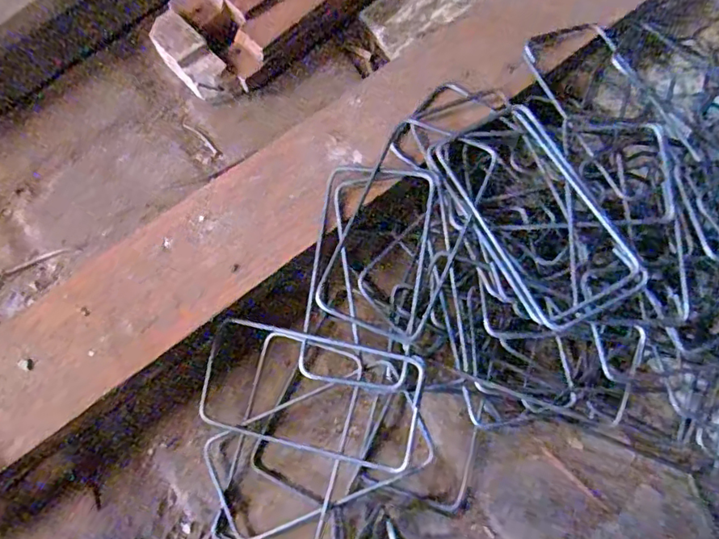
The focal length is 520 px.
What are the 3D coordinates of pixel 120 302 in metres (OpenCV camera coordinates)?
(-0.214, 0.030, 0.470)

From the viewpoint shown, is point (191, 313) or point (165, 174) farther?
point (165, 174)

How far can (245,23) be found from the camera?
0.583 m

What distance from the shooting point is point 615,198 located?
0.493 metres

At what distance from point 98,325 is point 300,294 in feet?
0.594

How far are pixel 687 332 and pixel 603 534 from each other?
218mm

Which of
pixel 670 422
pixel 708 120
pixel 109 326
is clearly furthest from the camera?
pixel 708 120

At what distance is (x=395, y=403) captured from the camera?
0.518 m

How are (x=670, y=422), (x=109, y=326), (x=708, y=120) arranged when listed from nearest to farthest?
(x=109, y=326) → (x=670, y=422) → (x=708, y=120)

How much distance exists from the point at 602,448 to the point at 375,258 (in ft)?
0.951

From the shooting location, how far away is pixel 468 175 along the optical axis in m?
0.522

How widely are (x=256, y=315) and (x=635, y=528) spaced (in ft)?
1.331

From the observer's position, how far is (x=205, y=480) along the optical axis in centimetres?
49.8

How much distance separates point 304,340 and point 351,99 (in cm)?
24.9

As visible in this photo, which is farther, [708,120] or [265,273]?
[708,120]

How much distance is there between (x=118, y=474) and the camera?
1.619 feet

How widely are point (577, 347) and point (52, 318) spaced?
1.620ft

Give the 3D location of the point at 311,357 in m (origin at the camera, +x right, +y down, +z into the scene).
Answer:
(-0.048, 0.087, 0.521)

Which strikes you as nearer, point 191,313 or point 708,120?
point 191,313

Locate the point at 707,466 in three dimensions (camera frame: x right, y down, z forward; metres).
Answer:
(0.330, 0.188, 0.497)

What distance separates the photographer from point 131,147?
1.950ft

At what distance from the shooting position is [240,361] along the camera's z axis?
0.494 meters

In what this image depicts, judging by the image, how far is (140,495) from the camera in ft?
1.640
